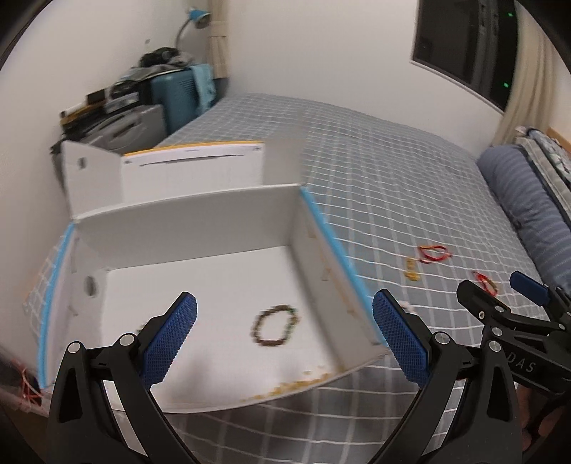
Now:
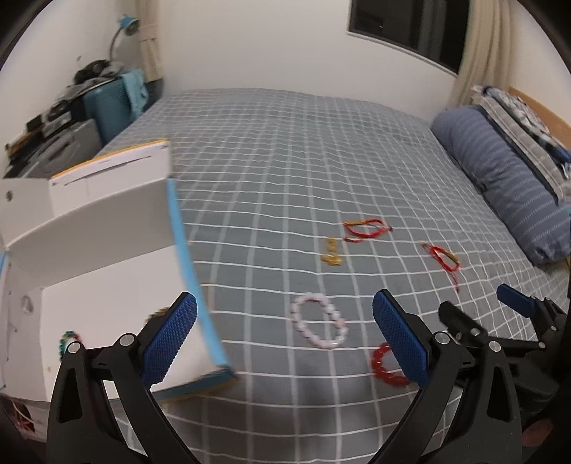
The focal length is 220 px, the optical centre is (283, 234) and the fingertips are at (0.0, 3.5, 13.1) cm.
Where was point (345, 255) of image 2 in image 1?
[420, 273]
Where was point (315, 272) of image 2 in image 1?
[400, 284]
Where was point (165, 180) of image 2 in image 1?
[298, 187]
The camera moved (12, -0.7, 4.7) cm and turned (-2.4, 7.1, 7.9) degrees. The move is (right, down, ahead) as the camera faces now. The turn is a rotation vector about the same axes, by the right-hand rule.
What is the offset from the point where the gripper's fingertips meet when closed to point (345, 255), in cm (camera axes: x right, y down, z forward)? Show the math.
Same point in image 1: (420, 273)
Lens distortion: too large to triangulate
Depth ≈ 33.1 cm
Right of the camera ≈ 9.7 cm
Down from the camera ≈ 3.2 cm
From the fingertips = (right, down, depth) - fingertips = (9.7, 3.2, 33.1) - (0.0, 3.5, 13.1) = (9.7, -0.3, 20.0) cm
Is that point where the fingertips would close? no
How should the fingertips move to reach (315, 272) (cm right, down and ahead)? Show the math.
Same point in image 1: (400, 284)
Lens distortion: too large to triangulate
Depth ≈ 30.4 cm
Right of the camera ≈ 4.4 cm
Down from the camera ≈ 5.4 cm
From the fingertips = (right, down, depth) - fingertips = (4.4, 5.4, 30.4) - (0.0, 3.5, 13.1) = (4.4, 1.9, 17.3) cm
Is that point where the fingertips would close? no
